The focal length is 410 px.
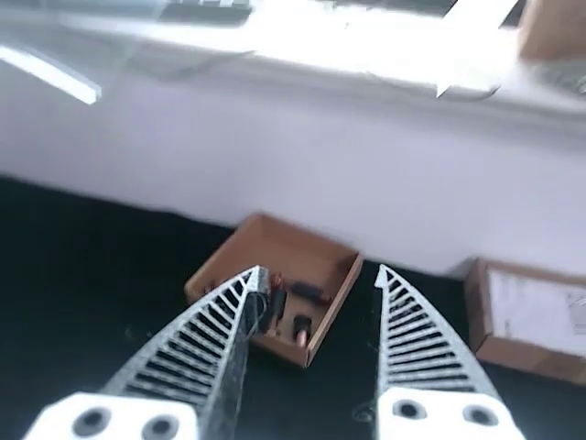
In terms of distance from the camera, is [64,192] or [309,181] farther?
[64,192]

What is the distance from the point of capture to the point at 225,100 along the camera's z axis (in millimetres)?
482

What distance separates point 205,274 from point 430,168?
0.954ft

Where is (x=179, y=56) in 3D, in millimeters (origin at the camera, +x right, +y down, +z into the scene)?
(-137, -183, 463)

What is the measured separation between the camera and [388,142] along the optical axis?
1.511 feet

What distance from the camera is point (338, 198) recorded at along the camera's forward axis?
525 mm

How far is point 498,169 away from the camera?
17.57 inches

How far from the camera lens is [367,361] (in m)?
0.46

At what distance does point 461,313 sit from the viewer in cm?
51.1

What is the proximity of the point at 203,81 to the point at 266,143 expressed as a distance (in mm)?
100

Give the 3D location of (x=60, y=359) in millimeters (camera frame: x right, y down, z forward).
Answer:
(-256, 147, 437)

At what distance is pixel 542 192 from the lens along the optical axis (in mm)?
450

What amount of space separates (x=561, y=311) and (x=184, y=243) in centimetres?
47.8

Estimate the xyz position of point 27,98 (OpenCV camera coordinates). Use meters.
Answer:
(-0.372, -0.165, 0.559)

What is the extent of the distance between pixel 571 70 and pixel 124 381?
0.45m

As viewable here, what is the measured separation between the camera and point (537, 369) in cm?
45.6

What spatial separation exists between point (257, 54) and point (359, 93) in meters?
0.11

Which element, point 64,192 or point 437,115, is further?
point 64,192

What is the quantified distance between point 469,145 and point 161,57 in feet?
1.16

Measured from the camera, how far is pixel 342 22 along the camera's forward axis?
0.48 metres
